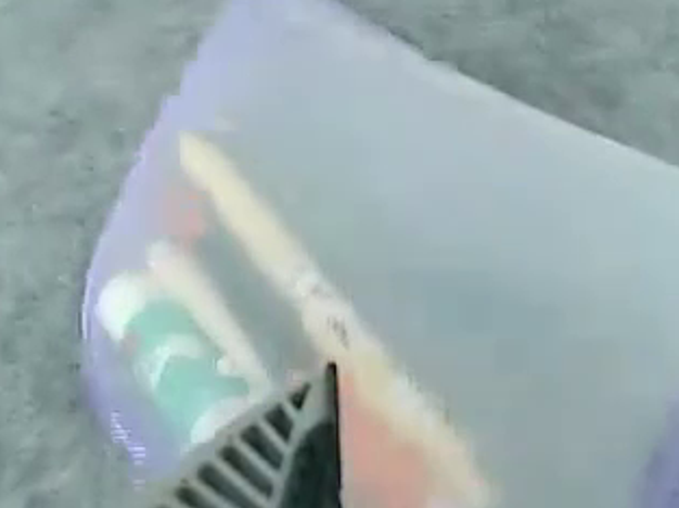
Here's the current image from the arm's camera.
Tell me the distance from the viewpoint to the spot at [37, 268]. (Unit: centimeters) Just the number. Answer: 30.0
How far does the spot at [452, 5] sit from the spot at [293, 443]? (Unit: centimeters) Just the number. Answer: 26.0
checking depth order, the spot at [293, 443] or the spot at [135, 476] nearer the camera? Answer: spot at [293, 443]
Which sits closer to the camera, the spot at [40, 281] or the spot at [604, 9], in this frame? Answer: spot at [40, 281]
